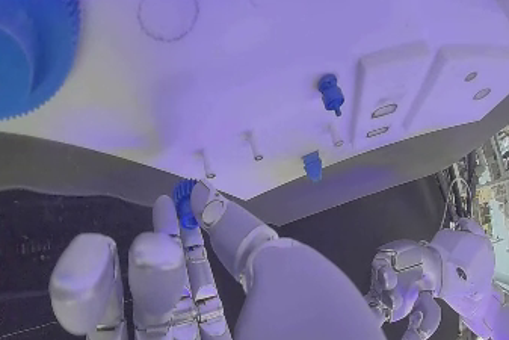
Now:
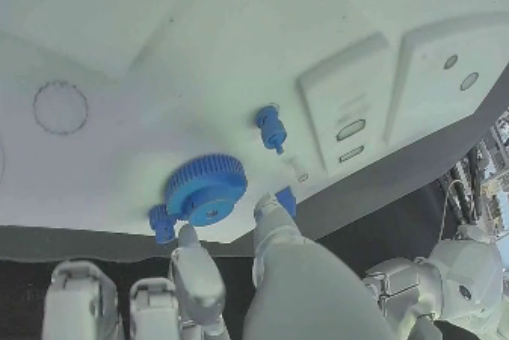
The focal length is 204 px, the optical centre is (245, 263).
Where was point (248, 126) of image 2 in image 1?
[311, 87]
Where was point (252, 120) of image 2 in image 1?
[316, 83]
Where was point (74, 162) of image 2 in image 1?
[151, 74]
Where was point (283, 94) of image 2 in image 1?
[345, 67]
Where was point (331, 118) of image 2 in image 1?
[374, 97]
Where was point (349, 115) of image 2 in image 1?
[387, 98]
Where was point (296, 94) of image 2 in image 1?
[355, 70]
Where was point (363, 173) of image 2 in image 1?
[378, 152]
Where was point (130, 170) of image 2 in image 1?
[199, 98]
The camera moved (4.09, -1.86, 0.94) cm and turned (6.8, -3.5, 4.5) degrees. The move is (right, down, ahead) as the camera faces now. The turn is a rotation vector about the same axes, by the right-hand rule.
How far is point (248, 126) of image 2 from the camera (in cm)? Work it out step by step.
Same point in image 1: (311, 87)
Lens distortion: too large to triangulate
Depth by eye ≈ 11.0 cm
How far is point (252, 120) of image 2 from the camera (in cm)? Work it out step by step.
Same point in image 1: (316, 83)
Lens distortion: too large to triangulate
Depth by eye ≈ 10.6 cm
